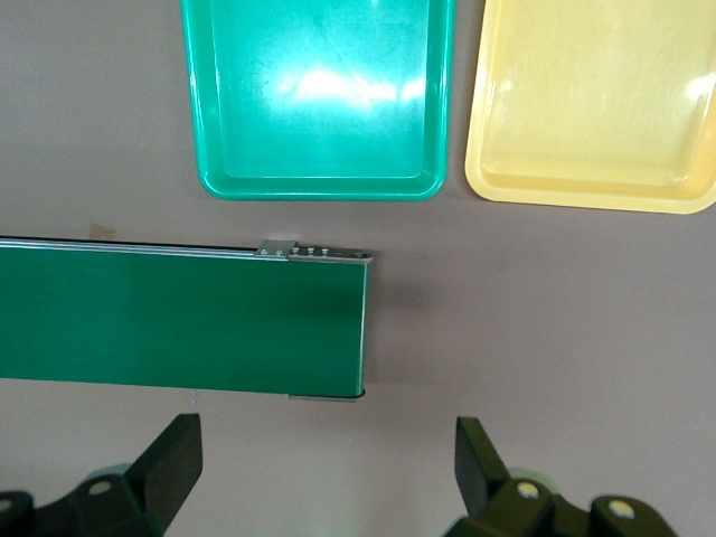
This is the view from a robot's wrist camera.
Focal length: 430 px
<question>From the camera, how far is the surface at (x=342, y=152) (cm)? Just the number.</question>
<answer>45.3</answer>
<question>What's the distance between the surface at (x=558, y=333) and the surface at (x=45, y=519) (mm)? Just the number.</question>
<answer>508</answer>
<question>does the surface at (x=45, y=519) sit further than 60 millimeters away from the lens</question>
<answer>yes</answer>
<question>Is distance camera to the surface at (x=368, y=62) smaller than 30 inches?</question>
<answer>yes</answer>
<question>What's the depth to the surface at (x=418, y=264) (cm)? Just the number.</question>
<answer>48.6</answer>
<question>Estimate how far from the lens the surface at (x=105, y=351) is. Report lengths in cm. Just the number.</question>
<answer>45.3</answer>
